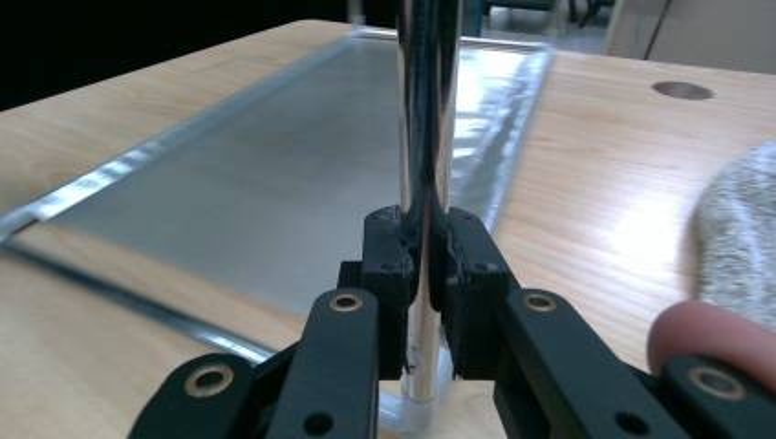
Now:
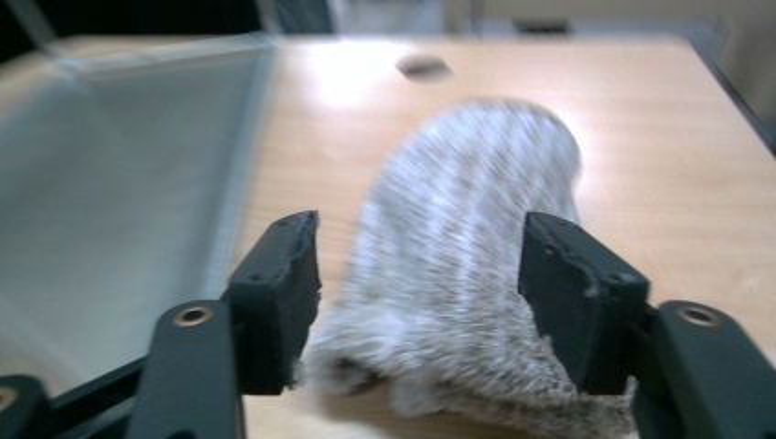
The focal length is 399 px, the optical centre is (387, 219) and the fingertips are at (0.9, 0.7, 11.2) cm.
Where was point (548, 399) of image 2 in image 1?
out of view
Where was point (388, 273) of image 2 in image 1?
out of view
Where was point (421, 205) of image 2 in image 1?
out of view
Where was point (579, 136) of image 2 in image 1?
out of view
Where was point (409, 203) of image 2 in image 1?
out of view
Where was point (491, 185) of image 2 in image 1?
out of view
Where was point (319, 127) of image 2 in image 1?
[584, 124]
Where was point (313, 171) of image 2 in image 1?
[582, 160]
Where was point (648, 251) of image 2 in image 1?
out of view
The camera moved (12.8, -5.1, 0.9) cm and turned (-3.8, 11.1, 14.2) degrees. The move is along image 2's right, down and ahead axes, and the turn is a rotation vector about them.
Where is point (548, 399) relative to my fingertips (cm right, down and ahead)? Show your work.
In image 1: out of view, so can't triangulate
Depth by eye ≈ 11.4 cm
Right of the camera = (x - centre x) × depth / focal length = (548 - 387) × 11.4 / 399 = 4.6 cm
Down from the camera = (y - centre y) × depth / focal length = (399 - 219) × 11.4 / 399 = 5.1 cm
Offset = (right, down, depth) - fingertips = (4.6, 5.1, 11.4) - (0.9, 0.7, 11.2) = (3.7, 4.4, 0.2) cm
Between the fingers? no
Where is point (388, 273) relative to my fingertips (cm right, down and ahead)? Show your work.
In image 1: out of view, so can't triangulate
Depth by eye ≈ 16.8 cm
Right of the camera = (x - centre x) × depth / focal length = (388 - 387) × 16.8 / 399 = 0.0 cm
Down from the camera = (y - centre y) × depth / focal length = (273 - 219) × 16.8 / 399 = 2.3 cm
Offset = (right, down, depth) - fingertips = (0.0, 2.3, 16.8) - (0.9, 0.7, 11.2) = (-0.9, 1.6, 5.6) cm
Between the fingers? no
